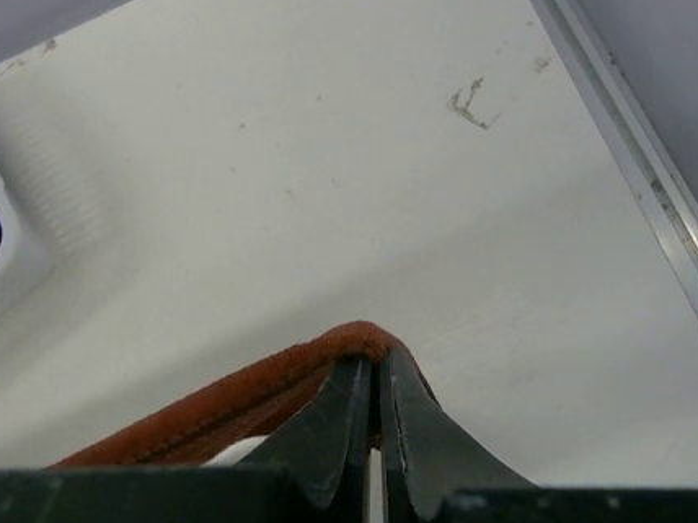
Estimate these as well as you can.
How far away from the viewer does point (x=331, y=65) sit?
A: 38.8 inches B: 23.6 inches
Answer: B
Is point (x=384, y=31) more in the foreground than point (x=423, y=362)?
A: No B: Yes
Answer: A
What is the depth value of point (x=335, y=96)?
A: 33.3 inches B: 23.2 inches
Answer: B
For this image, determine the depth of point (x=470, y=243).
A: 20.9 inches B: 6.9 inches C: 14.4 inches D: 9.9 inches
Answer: A
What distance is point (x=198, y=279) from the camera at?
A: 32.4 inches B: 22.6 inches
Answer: B
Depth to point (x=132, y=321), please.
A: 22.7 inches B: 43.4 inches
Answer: A
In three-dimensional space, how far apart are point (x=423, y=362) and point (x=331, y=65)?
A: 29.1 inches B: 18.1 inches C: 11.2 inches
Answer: C
